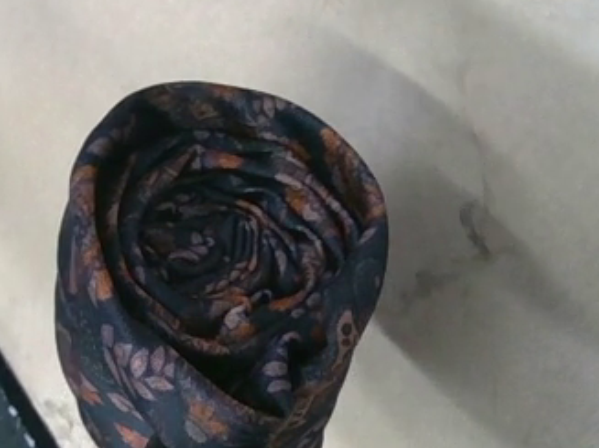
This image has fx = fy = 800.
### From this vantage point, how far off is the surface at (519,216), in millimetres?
About 169 millimetres.

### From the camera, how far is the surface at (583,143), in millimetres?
About 155 millimetres.

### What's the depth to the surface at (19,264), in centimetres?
About 36.8 centimetres.

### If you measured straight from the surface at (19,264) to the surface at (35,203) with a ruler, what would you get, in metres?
About 0.045 metres.

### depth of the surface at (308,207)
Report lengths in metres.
About 0.144 metres.

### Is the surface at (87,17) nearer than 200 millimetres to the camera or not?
No.

